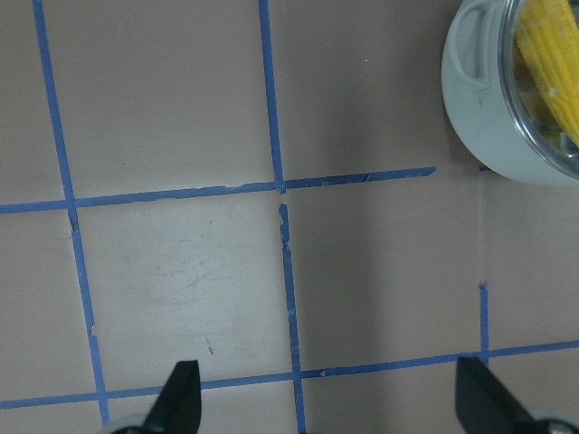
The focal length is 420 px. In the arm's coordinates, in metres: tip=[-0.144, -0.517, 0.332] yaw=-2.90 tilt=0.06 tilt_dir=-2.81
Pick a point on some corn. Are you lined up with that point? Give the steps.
Corn: at (545, 32)
Where the gripper would land: (287, 236)
Gap right in the picture ~ 0.239 m
Gap up in the picture ~ 0.200 m
Picture right, in the arm's axes = (cos(yaw), sin(yaw)) = (cos(-2.90), sin(-2.90)) = (-0.971, -0.239)
Picture up, in the arm's axes = (-sin(yaw), cos(yaw)) = (0.239, -0.971)
Move = gap right * picture right + gap up * picture up = 0.239 * (-0.971, -0.239) + 0.200 * (0.239, -0.971) = (-0.184, -0.251) m
Goal = tip + move = (-0.144, -0.517) + (-0.184, -0.251) = (-0.328, -0.768) m
Distance to move = sqrt((-0.184)**2 + (-0.251)**2) = 0.311 m
Lined up (within 0.02 m)? 0.311 >= 0.02, so no
